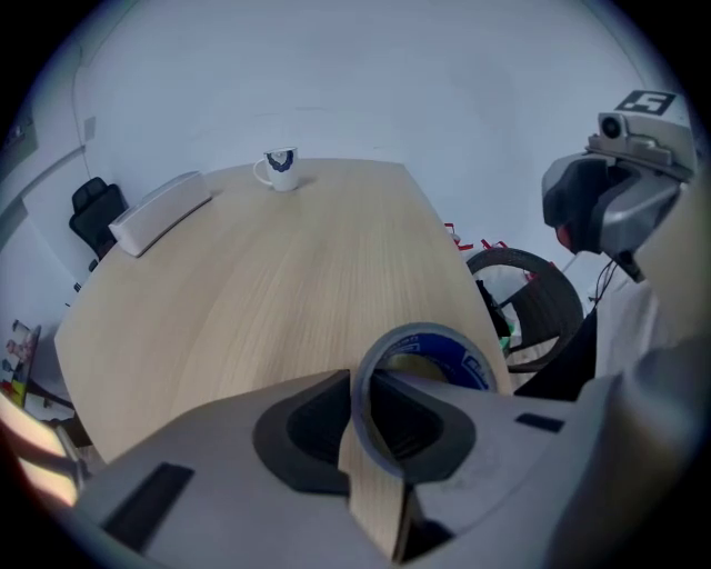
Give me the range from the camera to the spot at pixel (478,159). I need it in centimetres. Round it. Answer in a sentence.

In this image, the depth of the spot at pixel (478,159) is roughly 56 centimetres.

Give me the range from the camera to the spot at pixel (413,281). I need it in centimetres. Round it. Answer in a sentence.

In this image, the depth of the spot at pixel (413,281) is roughly 19 centimetres.

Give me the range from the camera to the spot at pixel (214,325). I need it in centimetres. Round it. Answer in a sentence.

In this image, the depth of the spot at pixel (214,325) is roughly 14 centimetres.

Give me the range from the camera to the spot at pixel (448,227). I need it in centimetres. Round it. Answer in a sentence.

In this image, the depth of the spot at pixel (448,227) is roughly 76 centimetres.

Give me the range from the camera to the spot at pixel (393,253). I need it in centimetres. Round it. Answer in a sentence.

In this image, the depth of the spot at pixel (393,253) is roughly 22 centimetres.

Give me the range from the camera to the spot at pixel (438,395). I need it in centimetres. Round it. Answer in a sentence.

In this image, the depth of the spot at pixel (438,395) is roughly 6 centimetres.

